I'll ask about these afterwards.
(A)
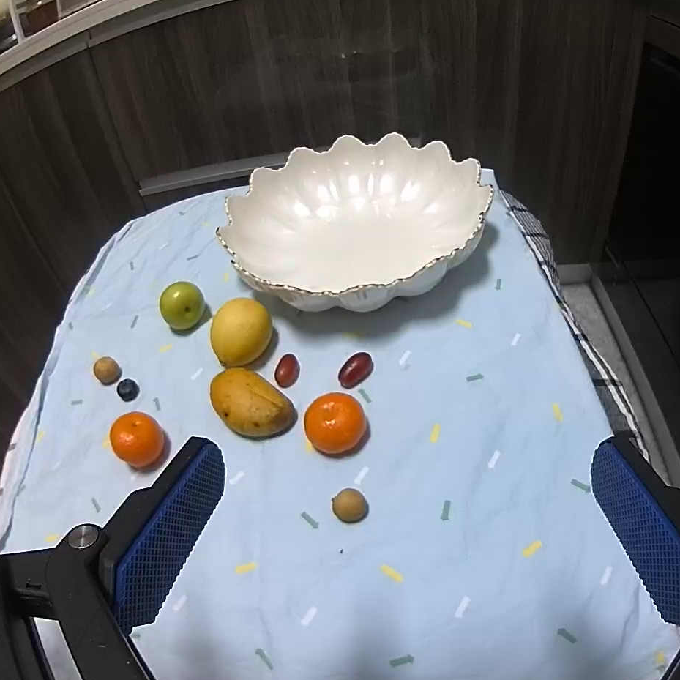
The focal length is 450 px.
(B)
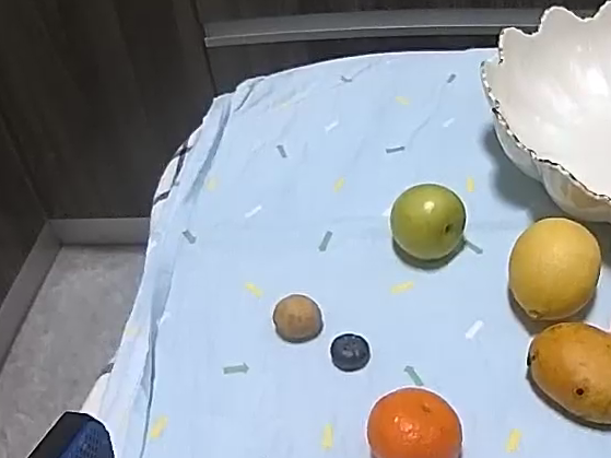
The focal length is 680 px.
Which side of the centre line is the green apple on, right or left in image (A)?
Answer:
left
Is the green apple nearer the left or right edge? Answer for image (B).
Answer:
right
